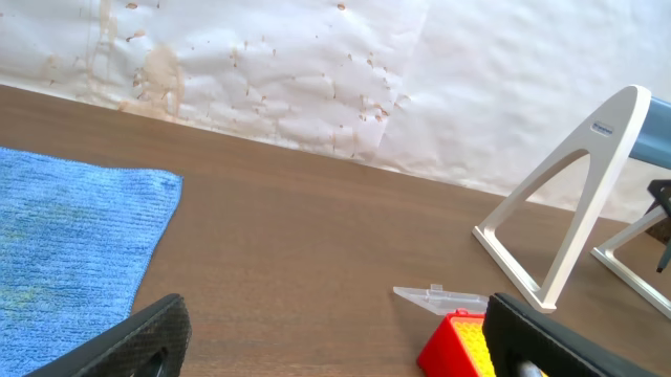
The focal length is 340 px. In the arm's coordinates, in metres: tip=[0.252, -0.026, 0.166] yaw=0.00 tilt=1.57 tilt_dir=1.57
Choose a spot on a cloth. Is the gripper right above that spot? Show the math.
Cloth: pixel (63, 241)
Where the gripper would land: below the picture
Offset right in the picture ≈ -0.200 m
Offset up in the picture ≈ 0.157 m
Picture right, in the arm's axes = (cos(yaw), sin(yaw)) = (cos(0.00), sin(0.00)) = (1.000, 0.000)
Picture up, in the arm's axes = (-sin(yaw), cos(yaw)) = (0.000, 1.000)
Move = offset right × picture right + offset up × picture up = -0.200 × (1.000, 0.000) + 0.157 × (0.000, 1.000) = (-0.200, 0.157) m
Goal = tip + move = (0.252, -0.026) + (-0.200, 0.157) = (0.052, 0.131) m
Distance to move = √((-0.200)² + 0.157²) = 0.254 m
Lined up (within 0.02 m)? 0.254 ≥ 0.02, so no
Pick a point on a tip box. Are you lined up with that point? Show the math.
Tip box: pixel (455, 340)
Where the gripper would land: below the picture
Offset right in the picture ≈ 0.146 m
Offset up in the picture ≈ 0.133 m
Picture right, in the arm's axes = (cos(yaw), sin(yaw)) = (cos(0.00), sin(0.00)) = (1.000, 0.000)
Picture up, in the arm's axes = (-sin(yaw), cos(yaw)) = (0.000, 1.000)
Move = offset right × picture right + offset up × picture up = 0.146 × (1.000, 0.000) + 0.133 × (0.000, 1.000) = (0.146, 0.133) m
Goal = tip + move = (0.252, -0.026) + (0.146, 0.133) = (0.398, 0.107) m
Distance to move = √(0.146² + 0.133²) = 0.197 m
Lined up (within 0.02 m)? 0.197 ≥ 0.02, so no
